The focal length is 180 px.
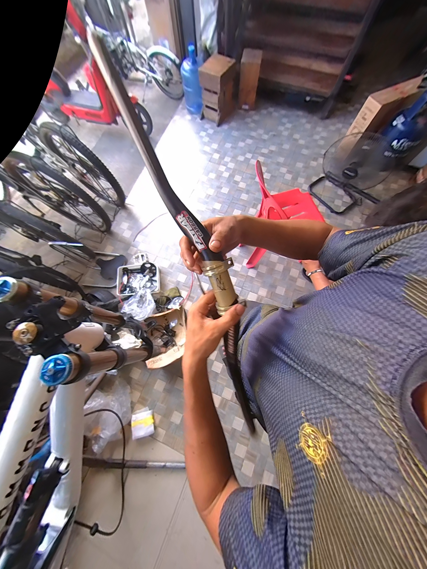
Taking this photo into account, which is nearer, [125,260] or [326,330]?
[326,330]

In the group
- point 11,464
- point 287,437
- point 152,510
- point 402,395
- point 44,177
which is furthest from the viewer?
point 44,177

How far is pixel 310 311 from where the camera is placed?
0.267 meters

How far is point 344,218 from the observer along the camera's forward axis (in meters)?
1.706

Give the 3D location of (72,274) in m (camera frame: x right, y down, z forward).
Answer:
(-1.273, -0.089, 1.645)

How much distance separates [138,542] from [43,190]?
7.971 feet

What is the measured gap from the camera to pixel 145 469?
1159 millimetres

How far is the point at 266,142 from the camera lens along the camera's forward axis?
6.646 feet

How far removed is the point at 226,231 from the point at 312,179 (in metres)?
2.051

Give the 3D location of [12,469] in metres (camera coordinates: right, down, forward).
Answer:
(-0.310, 0.286, 0.281)

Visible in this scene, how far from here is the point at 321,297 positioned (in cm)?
26.8

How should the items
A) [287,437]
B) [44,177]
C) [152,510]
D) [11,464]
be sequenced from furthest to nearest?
1. [44,177]
2. [152,510]
3. [11,464]
4. [287,437]

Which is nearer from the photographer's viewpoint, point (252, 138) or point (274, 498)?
point (274, 498)

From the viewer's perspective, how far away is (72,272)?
1.665 m

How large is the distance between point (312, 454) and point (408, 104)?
8.821 ft

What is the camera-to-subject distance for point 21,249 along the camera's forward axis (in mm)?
1736

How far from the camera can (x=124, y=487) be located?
1.142 meters

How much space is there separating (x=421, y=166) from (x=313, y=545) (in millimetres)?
2930

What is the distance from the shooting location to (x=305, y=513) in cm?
17.1

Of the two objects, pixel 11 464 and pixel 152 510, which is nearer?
pixel 11 464

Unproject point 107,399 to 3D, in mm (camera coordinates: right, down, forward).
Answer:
(-714, 776, 1224)

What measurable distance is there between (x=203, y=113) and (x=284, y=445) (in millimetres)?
2886

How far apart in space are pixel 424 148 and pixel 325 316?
8.513ft
